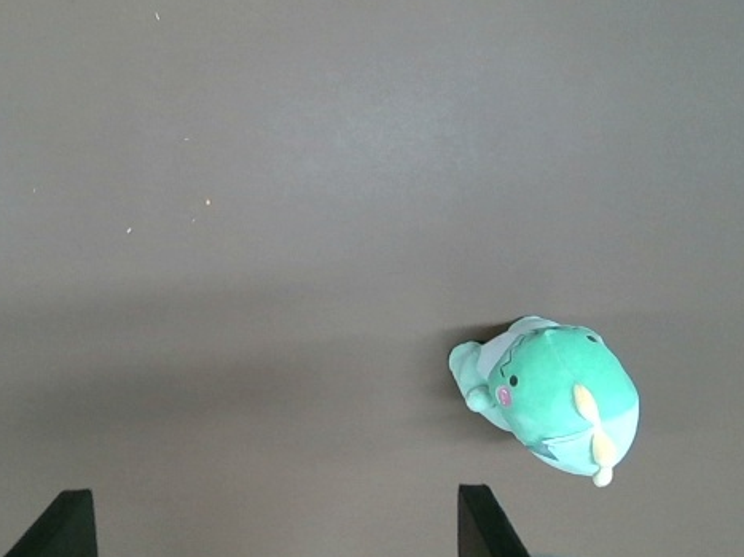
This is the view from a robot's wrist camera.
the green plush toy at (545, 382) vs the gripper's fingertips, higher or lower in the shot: higher
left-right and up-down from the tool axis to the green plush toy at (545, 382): 0.178 meters right, 0.050 meters down
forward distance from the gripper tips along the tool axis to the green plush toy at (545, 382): 0.274 meters
